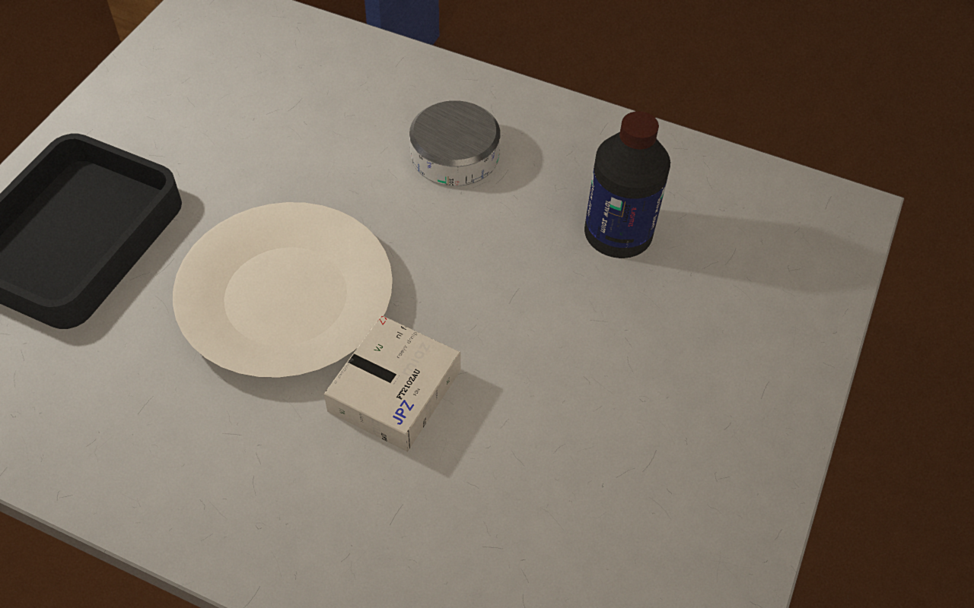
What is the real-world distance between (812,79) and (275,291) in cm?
189.0

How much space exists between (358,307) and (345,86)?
0.281 m

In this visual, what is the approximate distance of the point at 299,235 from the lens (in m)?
0.919

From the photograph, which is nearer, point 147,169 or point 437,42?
point 147,169

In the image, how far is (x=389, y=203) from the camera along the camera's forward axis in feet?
3.130

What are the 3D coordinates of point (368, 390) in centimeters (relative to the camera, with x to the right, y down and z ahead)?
(-9.2, 6.7, 80.4)

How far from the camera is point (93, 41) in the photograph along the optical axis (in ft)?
8.049

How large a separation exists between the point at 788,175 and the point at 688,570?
41.6 centimetres

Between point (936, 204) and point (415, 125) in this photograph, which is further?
point (936, 204)

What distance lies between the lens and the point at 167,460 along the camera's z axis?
2.617 ft

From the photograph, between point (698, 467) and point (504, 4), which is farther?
point (504, 4)

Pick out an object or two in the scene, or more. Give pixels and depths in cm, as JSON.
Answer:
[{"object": "can", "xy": [454, 143], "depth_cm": 95.2}, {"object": "plate", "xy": [281, 289], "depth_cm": 88.9}]

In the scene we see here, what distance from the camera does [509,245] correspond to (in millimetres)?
928

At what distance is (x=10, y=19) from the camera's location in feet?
8.174

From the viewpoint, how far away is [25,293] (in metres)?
0.846

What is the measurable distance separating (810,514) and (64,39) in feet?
7.315

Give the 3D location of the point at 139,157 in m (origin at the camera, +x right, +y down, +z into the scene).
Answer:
(-0.314, -0.132, 0.936)

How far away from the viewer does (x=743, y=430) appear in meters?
0.825
